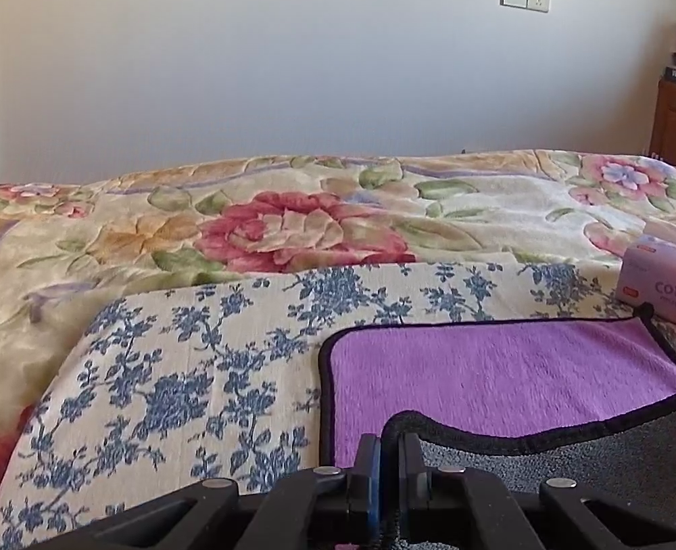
**Question:** Tell me if the spot at (626, 65) is nearer to the camera than 0.7 m. Yes or no?
**Answer:** No

**Question:** The spot at (242, 95) or the blue-flowered cloth at (172, 376), which one's closer?
**Answer:** The blue-flowered cloth at (172, 376)

**Question:** Work out which of the spot at (518, 90) and the floral bedspread at (287, 219) is closer to the camera.
**Answer:** The floral bedspread at (287, 219)

